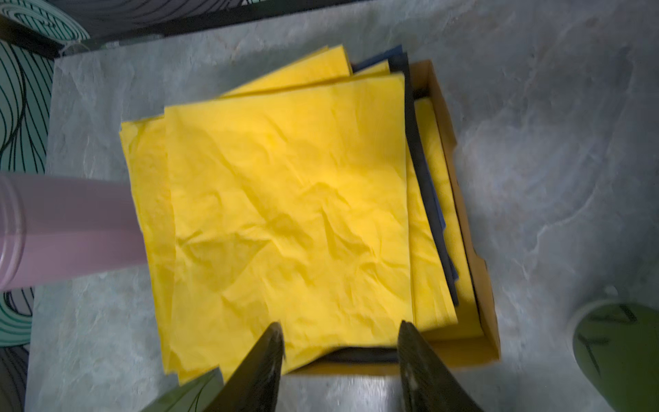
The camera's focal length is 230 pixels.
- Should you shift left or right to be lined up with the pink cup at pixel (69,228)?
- Left.
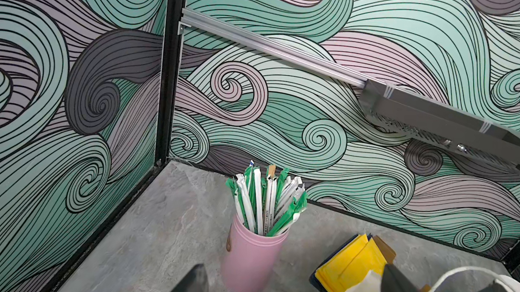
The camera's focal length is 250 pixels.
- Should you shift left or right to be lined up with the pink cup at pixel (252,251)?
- Left.
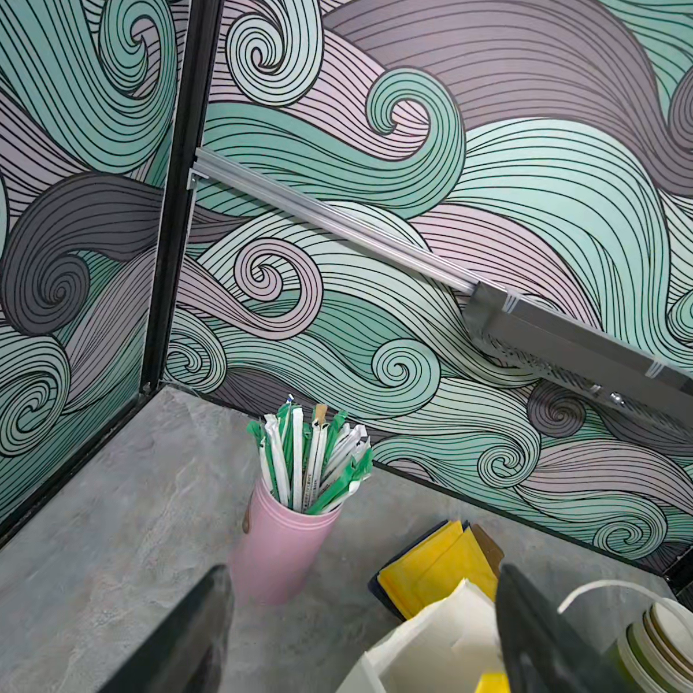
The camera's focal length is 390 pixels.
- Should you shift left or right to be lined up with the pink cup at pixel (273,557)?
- Left.
